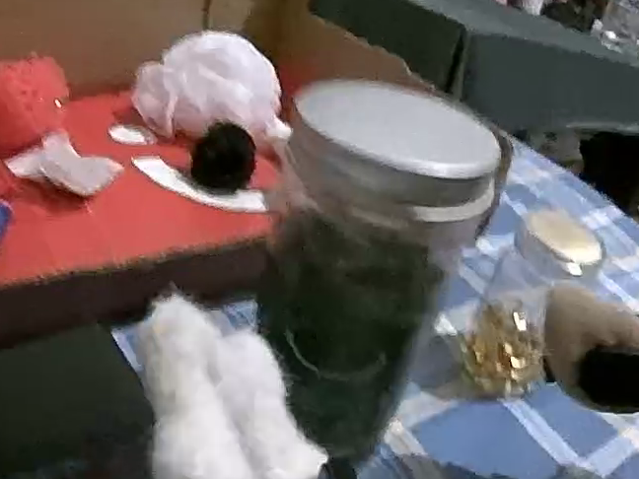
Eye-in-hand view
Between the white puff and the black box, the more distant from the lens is the white puff.
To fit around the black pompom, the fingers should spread 3.8 cm.
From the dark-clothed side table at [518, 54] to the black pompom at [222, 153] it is 81.9 cm.
